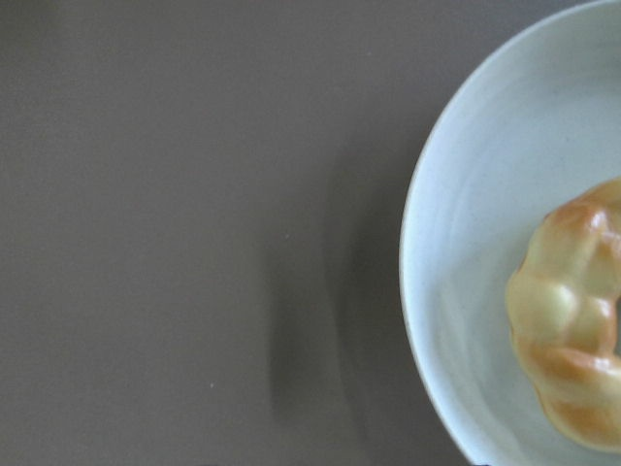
Depth estimate for the surface at (75, 331), please.
Answer:
About 17.5 cm.
How far from the camera would you say the surface at (416, 149) is?
Answer:
The camera is 18.5 cm from the surface at (416, 149).
Determine the distance from the surface at (416, 149) to the surface at (294, 446).
Answer:
approx 12.7 cm
How far do you reckon the surface at (299, 280) is from the surface at (405, 374)?
Answer:
Close to 5.6 cm.
Say the depth of the surface at (405, 374).
Answer:
Looks like 17.8 cm.
In this picture, how far from the camera is the surface at (116, 322)?
Answer:
17.6 cm, roughly.
